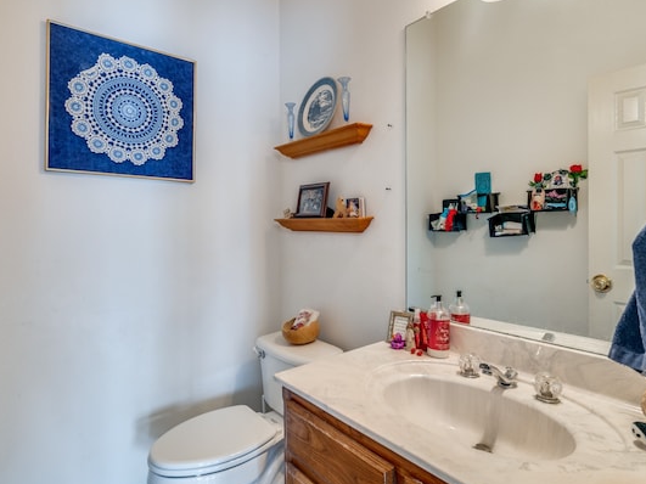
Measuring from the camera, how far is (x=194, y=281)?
5.49ft

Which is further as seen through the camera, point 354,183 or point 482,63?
point 354,183

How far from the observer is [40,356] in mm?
1329

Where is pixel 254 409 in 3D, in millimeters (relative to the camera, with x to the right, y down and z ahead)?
(-356, 874, 1876)

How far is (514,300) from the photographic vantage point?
1134 millimetres

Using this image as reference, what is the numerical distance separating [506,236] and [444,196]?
0.25 m

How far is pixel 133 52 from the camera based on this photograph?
1.50 metres

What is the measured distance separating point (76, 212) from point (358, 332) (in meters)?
1.23

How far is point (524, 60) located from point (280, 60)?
1.26 m

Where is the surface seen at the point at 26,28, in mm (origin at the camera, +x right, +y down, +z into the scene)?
(-1076, -774, 1291)

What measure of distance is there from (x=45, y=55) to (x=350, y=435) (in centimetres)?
164

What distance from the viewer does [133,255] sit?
59.7 inches

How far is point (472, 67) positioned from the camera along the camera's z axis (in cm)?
124

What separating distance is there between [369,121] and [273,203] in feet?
2.32

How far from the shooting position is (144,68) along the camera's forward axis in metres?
1.53

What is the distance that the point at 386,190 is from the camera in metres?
1.40

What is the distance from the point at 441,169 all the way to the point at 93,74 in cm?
139

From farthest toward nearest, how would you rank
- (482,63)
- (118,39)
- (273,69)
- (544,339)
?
(273,69)
(118,39)
(482,63)
(544,339)

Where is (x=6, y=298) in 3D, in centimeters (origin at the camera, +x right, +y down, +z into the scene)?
(-113, 20, 127)

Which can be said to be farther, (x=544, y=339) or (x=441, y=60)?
(x=441, y=60)

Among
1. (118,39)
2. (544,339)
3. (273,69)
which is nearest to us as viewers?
(544,339)

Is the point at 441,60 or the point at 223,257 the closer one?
the point at 441,60

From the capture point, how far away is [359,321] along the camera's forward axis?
59.9 inches
